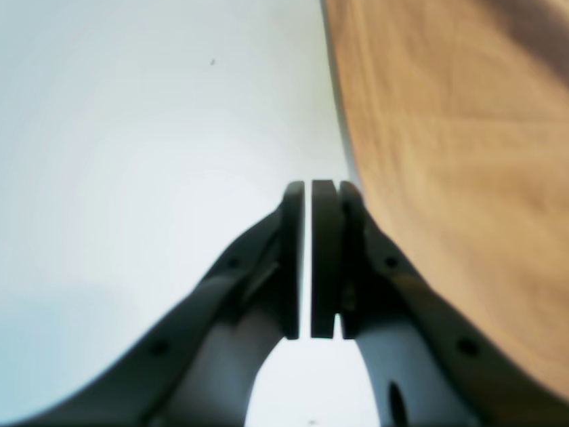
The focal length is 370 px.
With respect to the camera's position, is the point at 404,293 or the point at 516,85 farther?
the point at 516,85

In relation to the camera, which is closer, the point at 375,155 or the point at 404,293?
the point at 404,293

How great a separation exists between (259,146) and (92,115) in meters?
0.082

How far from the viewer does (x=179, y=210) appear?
7.40 inches

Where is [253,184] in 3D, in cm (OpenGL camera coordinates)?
(-1.6, 1.5, -19.2)

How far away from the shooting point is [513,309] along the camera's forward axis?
0.637 ft

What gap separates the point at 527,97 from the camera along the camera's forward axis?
0.214 m

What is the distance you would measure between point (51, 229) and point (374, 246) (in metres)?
0.161

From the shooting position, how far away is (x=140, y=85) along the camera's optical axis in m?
0.195

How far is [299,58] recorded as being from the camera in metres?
0.203

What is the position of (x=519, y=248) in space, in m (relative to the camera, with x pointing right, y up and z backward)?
(0.136, -0.020, -0.200)

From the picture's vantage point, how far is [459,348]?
2.36 inches

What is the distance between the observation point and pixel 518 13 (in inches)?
8.67

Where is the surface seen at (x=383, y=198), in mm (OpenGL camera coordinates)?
(54, 8, -197)

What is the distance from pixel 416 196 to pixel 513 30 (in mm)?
126

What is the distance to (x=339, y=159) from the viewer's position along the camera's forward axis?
0.197 metres

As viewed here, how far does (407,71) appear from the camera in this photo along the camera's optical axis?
0.208 m

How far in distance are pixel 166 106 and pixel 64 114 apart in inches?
1.89

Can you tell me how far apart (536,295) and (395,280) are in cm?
17.2

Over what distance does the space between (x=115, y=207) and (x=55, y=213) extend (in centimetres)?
2.7

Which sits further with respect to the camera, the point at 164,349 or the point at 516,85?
the point at 516,85
